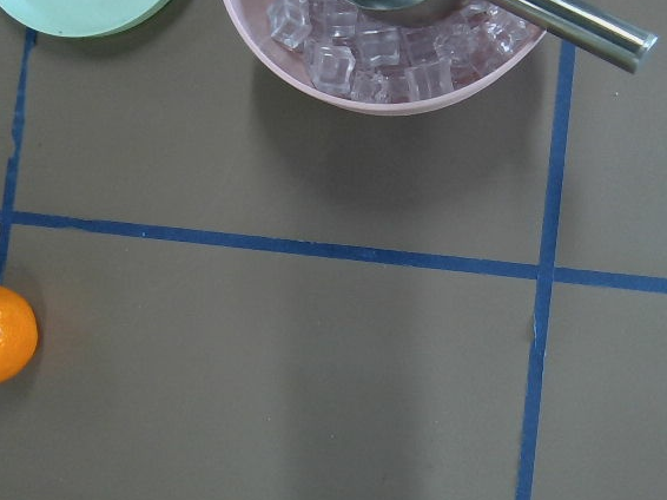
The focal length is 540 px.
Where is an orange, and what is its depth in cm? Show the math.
Location: (17, 323)
Edge pixels: (17, 294), (17, 373)
Apparent size = 373 − 294 = 79 px
Actual size ≈ 5.6 cm
Distance from the camera = focal length × actual size / apparent size = 540 × 5.6 / 79 = 38.3 cm
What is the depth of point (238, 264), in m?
0.393
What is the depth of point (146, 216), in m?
0.403
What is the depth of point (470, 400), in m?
0.371
